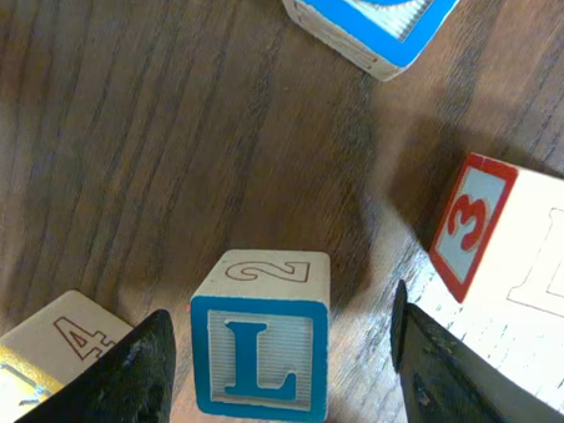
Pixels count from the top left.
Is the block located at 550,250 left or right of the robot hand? right
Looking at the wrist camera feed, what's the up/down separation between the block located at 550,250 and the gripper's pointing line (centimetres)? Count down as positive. -3.1
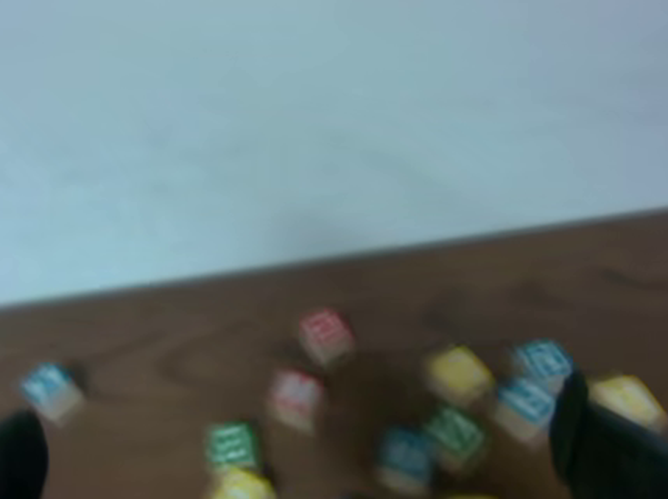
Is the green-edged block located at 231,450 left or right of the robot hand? left
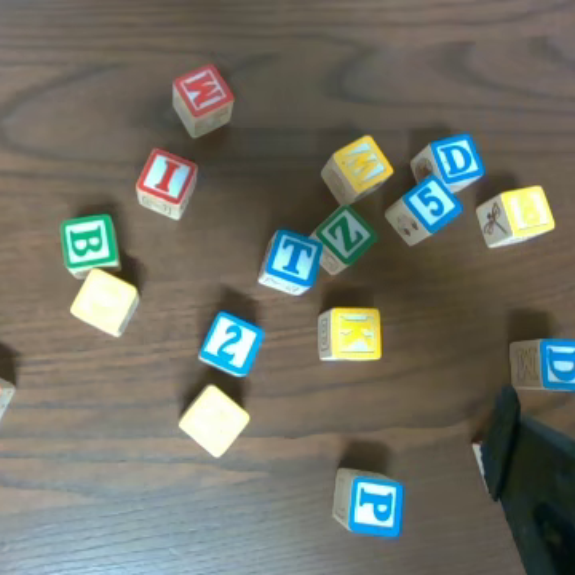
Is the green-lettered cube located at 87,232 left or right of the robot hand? left
